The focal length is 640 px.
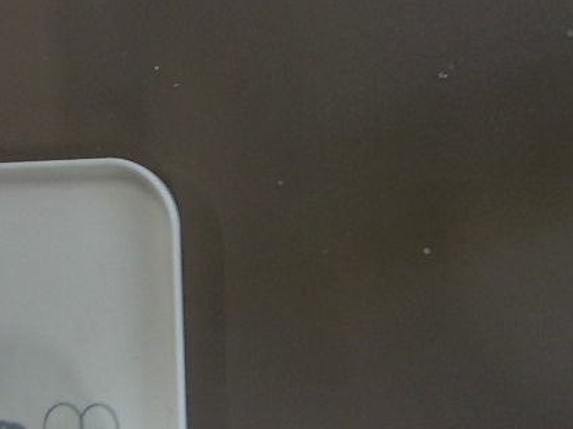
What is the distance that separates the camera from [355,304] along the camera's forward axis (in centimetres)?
29.4

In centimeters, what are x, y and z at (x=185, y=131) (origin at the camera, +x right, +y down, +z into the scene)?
(-4.8, -4.0, 30.2)

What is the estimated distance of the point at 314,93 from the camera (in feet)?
0.95

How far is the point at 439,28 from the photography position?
276mm

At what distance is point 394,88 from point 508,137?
0.173ft

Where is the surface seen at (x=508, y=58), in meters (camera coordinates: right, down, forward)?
(0.095, -0.067, 0.272)

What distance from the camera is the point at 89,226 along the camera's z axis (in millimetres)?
314

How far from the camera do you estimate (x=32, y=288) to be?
0.32 m

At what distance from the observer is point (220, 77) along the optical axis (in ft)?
0.97

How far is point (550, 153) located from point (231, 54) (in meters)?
0.15

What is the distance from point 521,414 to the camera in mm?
285

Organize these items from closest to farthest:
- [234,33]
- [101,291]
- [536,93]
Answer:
[536,93], [234,33], [101,291]

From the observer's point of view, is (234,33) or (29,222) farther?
(29,222)

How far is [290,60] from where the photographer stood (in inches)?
11.40

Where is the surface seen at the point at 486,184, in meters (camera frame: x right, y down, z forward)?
(0.086, -0.013, 0.278)

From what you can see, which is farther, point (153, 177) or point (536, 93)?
point (153, 177)

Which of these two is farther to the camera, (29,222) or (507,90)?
(29,222)

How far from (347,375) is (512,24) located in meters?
0.17

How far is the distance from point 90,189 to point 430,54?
173mm

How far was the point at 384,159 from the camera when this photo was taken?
286mm

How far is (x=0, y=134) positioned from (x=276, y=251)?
0.509 ft

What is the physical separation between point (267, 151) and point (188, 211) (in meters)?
0.05

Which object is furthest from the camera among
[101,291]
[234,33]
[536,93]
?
[101,291]
